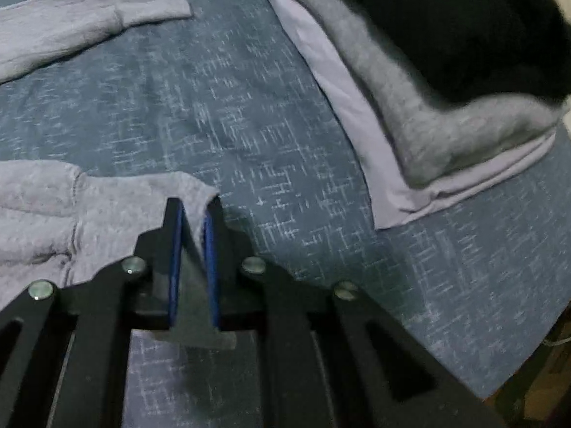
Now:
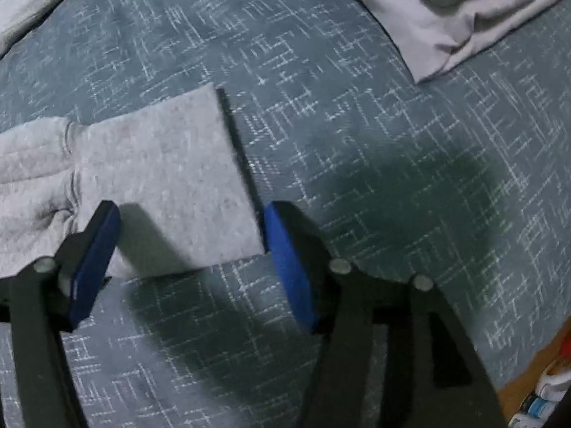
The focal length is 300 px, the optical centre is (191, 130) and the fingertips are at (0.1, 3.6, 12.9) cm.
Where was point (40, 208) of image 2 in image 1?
[39, 250]
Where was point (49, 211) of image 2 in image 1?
[47, 253]
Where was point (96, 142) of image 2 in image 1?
[103, 200]
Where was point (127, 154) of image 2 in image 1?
[129, 221]
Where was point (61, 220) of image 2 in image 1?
[58, 264]
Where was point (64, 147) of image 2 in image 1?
[71, 196]
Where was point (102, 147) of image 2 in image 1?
[107, 207]
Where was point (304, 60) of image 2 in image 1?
[297, 194]
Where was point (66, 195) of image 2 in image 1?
[66, 246]
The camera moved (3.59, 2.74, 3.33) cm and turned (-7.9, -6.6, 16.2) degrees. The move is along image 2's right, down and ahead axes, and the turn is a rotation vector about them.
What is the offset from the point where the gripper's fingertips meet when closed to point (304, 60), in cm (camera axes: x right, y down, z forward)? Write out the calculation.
In image 1: (297, 194)
Lens distortion: too large to triangulate
Depth by eye ≈ 13.7 cm
Right of the camera ≈ 5.5 cm
Down from the camera ≈ -3.5 cm
From the fingertips = (right, down, depth) − fingertips = (5.5, -3.5, 13.7) − (0.1, 3.6, 12.9) = (5.4, -7.1, 0.8) cm
If I closed now, would that point be between the fingertips? no
